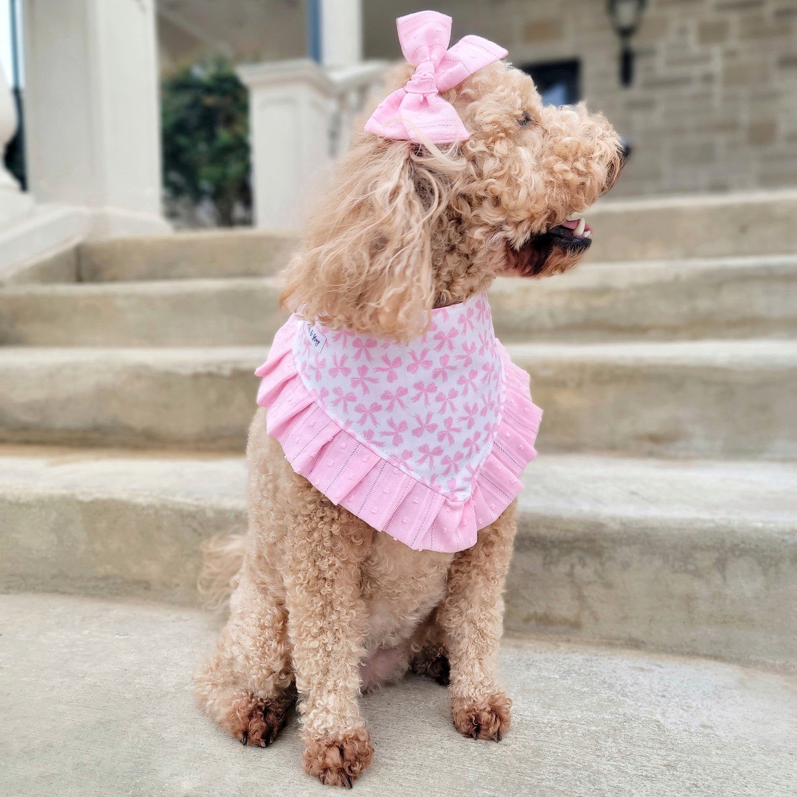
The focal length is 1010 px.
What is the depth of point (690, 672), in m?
0.966
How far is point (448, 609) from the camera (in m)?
0.910
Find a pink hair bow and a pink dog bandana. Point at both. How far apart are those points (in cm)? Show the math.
Pink hair bow: at (431, 80), depth ≈ 77.5 cm
Pink dog bandana: at (406, 423), depth ≈ 82.7 cm
Offset across the image ≈ 26.5 cm
Depth offset = 82.7 - 77.5 = 5.2 cm
Straight-line distance = √(offset across the image² + depth offset²) = √(26.5² + 5.2²) = 27.0 cm
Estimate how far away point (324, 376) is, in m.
0.826
